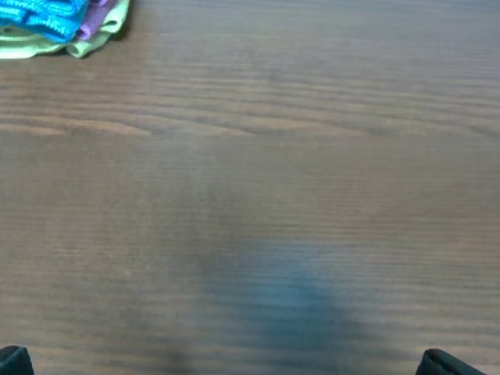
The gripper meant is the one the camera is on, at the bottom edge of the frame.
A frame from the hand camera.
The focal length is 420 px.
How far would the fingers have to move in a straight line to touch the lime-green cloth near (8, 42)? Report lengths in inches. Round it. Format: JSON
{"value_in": 14}
